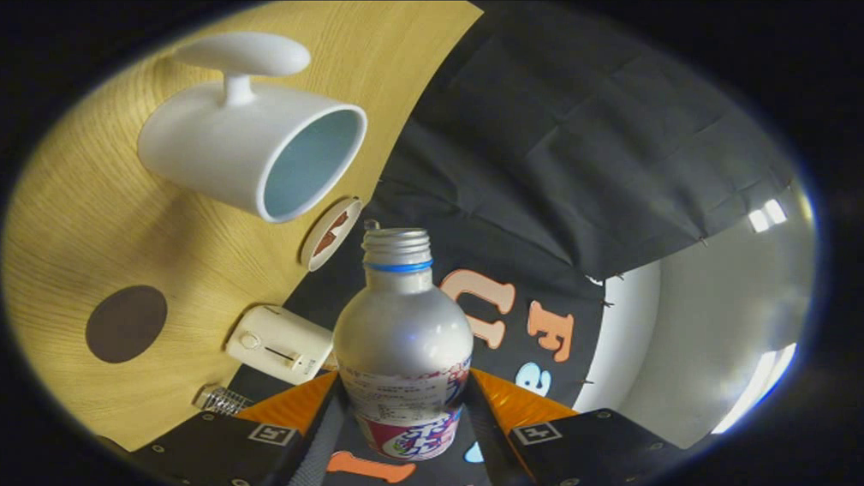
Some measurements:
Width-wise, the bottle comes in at 2.4 inches.
